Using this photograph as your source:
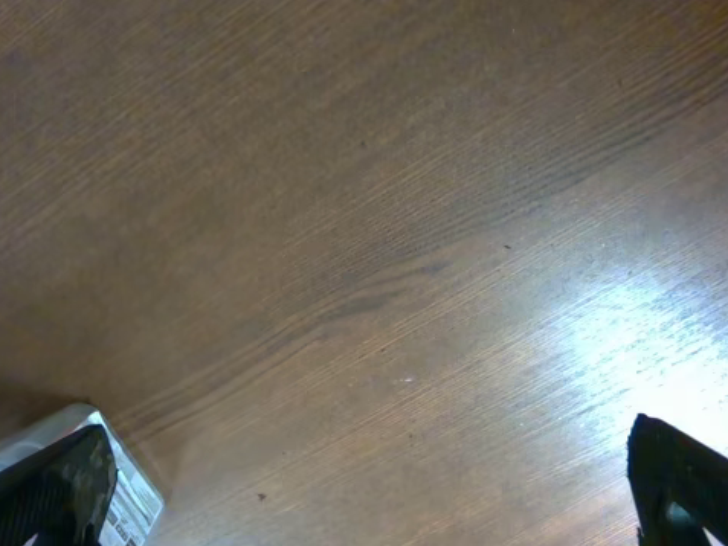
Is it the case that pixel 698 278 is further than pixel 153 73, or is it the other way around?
pixel 698 278

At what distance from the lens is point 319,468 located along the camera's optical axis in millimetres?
376

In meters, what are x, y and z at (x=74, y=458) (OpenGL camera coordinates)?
(-0.047, -0.030, -0.078)

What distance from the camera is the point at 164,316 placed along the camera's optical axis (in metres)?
0.350

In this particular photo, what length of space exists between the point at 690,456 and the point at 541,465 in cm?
33.4

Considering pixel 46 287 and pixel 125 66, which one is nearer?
pixel 125 66

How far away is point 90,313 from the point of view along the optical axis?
349 mm

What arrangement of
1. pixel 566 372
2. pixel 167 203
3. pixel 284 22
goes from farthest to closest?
pixel 566 372 > pixel 167 203 > pixel 284 22

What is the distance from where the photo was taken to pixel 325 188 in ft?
1.092

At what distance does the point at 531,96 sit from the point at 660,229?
5.01 inches

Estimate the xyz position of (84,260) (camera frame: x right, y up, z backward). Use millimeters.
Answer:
(-197, 9, -342)

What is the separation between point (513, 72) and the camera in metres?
0.319

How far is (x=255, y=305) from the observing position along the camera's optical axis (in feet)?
1.146

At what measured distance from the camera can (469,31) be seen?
31.4 cm

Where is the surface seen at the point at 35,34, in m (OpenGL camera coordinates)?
(-0.213, 0.155, -0.312)

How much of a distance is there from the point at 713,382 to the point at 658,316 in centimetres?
6.8

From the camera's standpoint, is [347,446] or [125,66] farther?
[347,446]

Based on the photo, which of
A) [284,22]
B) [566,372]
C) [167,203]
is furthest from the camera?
[566,372]

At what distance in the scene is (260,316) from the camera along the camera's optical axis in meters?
0.351

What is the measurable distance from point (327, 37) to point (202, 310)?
0.203 m

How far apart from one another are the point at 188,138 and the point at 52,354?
0.621ft

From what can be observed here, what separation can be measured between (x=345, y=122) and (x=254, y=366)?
0.184 metres

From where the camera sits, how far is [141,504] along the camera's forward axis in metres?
0.346
